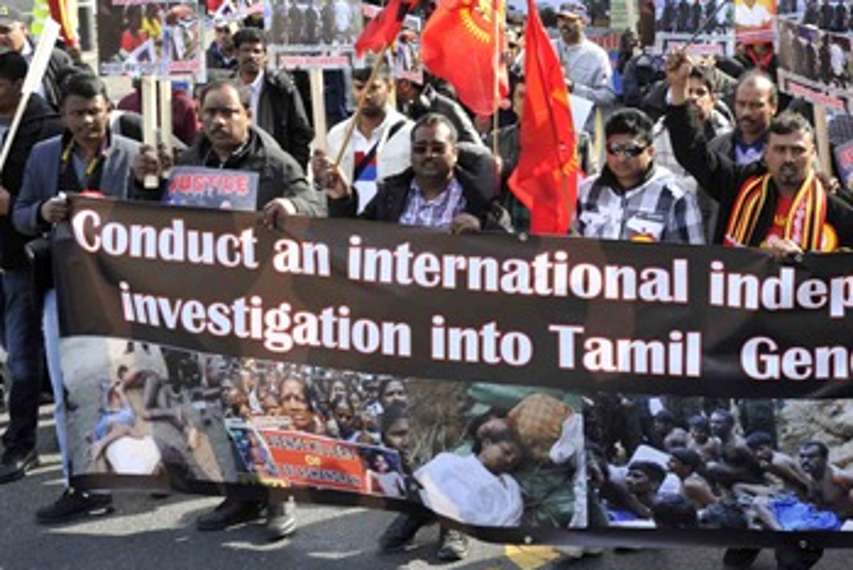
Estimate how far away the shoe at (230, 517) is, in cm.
672.7
